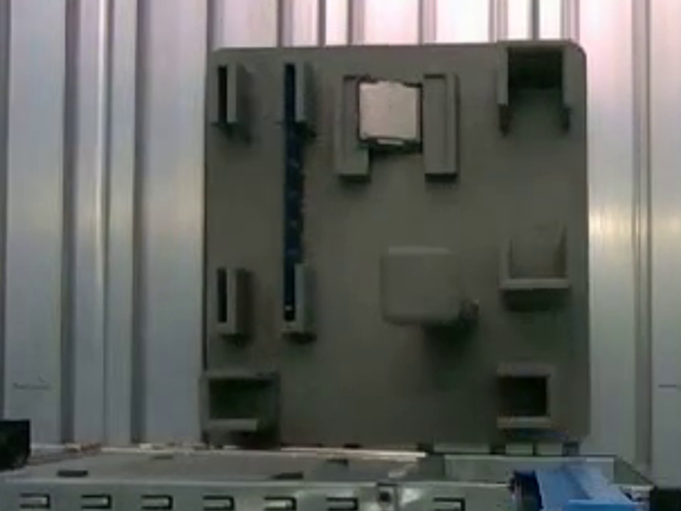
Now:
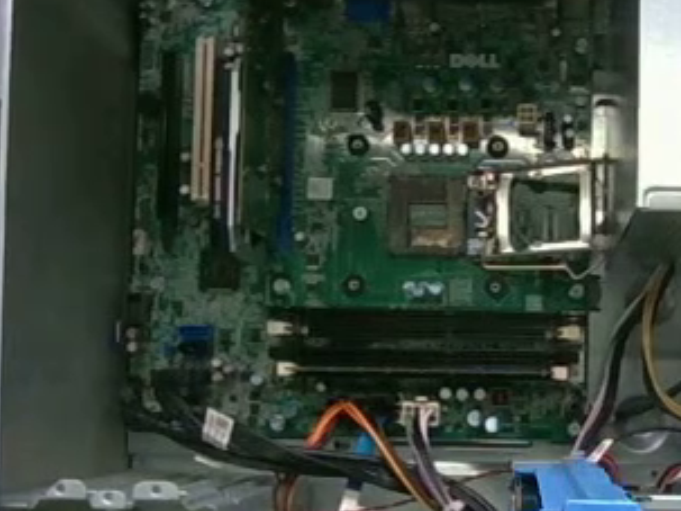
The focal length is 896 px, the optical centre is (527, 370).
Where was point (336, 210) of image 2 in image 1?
out of view
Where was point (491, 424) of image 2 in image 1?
out of view
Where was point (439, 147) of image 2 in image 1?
out of view
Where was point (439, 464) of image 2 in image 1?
out of view
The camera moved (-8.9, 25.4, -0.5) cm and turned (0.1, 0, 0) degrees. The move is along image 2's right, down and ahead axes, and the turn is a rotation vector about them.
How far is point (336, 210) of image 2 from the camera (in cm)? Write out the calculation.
Match in image 1: out of view, so can't triangulate
Depth ≈ 47.4 cm
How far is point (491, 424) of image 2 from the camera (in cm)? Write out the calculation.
Match in image 1: out of view, so can't triangulate
Depth ≈ 46.2 cm
